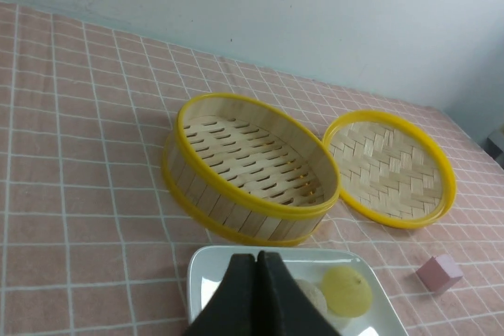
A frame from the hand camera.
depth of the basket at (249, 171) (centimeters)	53.5
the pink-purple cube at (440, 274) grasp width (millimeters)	50
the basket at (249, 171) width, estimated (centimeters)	19.5
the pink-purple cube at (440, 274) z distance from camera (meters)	0.548
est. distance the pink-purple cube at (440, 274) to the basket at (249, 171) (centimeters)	28.2
